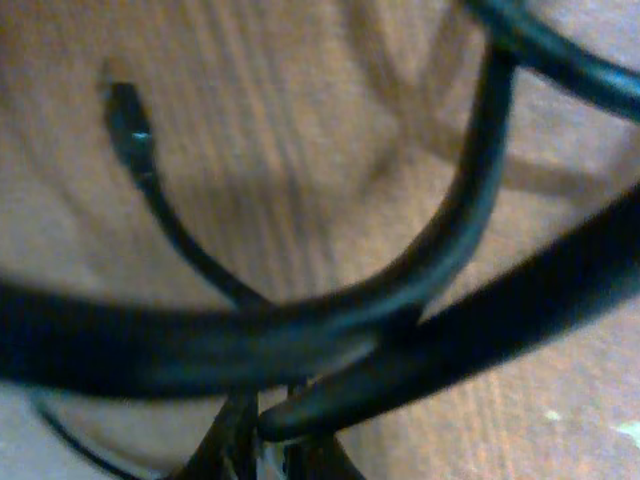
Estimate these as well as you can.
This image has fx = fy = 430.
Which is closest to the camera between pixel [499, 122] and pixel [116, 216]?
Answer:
pixel [499, 122]
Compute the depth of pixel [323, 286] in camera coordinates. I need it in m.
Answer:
0.129 m
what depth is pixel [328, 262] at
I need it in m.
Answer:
0.126 m
